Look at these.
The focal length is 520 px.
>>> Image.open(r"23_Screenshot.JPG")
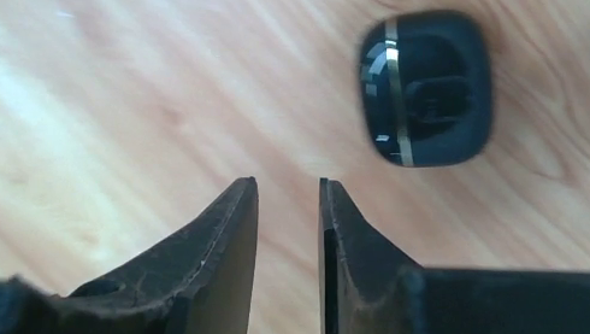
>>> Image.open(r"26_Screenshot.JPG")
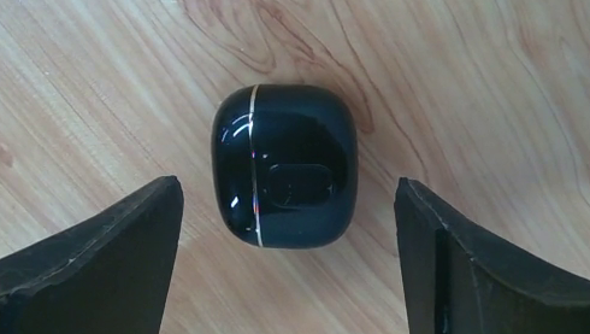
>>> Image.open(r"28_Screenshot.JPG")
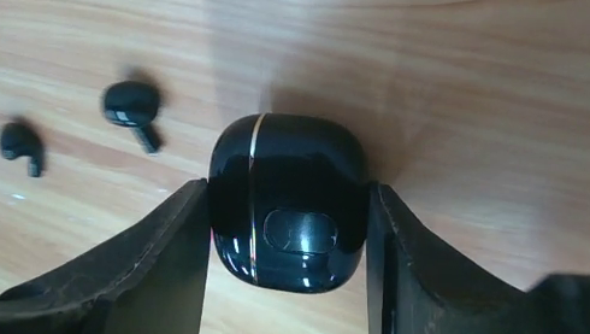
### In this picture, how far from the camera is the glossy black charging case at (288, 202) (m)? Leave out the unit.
0.135

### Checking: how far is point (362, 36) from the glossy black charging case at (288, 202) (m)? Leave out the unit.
0.046

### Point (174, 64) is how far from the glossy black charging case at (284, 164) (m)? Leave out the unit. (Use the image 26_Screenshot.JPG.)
0.052

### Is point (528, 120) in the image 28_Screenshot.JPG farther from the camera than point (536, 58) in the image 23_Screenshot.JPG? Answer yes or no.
no

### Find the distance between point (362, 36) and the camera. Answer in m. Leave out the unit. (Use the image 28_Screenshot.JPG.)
0.124

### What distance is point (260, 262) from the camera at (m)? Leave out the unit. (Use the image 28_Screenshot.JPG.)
0.143

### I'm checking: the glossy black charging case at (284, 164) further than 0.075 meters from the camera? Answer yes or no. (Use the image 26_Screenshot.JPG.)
yes

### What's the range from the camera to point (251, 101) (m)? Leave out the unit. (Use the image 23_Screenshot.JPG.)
0.210

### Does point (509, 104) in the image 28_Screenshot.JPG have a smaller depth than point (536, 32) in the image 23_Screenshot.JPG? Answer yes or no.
yes

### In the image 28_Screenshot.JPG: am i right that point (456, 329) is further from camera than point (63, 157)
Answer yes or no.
no

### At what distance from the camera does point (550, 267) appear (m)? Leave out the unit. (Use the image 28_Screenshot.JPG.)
0.146

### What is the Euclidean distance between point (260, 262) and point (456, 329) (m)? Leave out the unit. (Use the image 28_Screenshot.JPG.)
0.095

